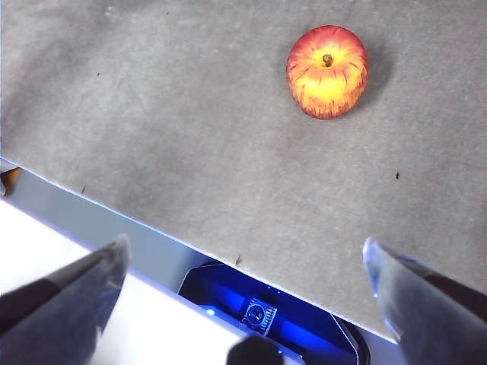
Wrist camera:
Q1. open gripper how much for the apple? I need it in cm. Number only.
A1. 6.7

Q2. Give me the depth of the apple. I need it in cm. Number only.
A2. 27.6

